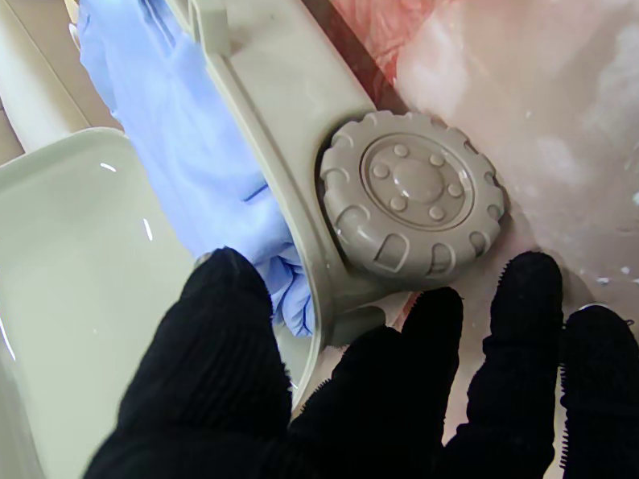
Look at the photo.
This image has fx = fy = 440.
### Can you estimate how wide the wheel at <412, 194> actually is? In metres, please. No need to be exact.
Just about 0.06 m.

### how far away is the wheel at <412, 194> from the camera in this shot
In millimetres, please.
It's roughly 125 mm from the lens.

